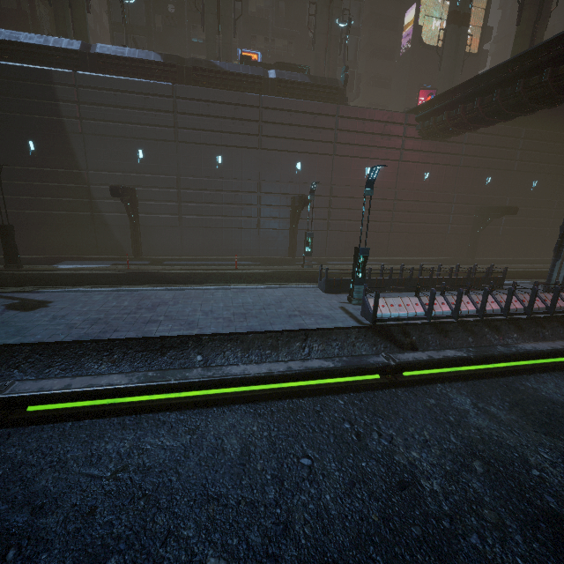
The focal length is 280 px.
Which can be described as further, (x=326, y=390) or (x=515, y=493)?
(x=326, y=390)

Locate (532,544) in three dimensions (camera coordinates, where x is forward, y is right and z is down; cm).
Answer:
(452, 402, 421)

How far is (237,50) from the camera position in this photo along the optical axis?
94.7 feet

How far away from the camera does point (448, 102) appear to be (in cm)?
1975

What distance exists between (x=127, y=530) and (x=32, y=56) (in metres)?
26.2

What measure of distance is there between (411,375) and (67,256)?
23357 millimetres

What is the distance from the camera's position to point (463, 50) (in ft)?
88.4

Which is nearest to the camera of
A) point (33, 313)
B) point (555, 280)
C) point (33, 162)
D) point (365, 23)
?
point (33, 313)

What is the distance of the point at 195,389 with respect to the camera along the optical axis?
7.49 meters

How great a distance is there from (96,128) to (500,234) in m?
35.8

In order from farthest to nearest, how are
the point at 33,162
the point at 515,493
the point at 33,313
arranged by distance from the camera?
the point at 33,162 > the point at 33,313 > the point at 515,493

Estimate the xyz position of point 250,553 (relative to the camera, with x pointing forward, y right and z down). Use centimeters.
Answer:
(424, -47, 409)

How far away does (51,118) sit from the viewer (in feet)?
60.2

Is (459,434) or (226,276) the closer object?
(459,434)

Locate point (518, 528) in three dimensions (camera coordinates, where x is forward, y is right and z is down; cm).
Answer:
(475, 398, 415)

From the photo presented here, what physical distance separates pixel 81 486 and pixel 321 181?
22.7 metres

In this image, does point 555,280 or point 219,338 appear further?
point 555,280

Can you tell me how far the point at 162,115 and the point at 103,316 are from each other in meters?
16.1

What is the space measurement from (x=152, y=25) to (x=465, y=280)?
35262 millimetres

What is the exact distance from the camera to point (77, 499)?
16.1 feet

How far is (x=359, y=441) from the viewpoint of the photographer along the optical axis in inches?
253

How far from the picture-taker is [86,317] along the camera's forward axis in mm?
9836

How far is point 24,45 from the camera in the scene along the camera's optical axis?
17.6 metres
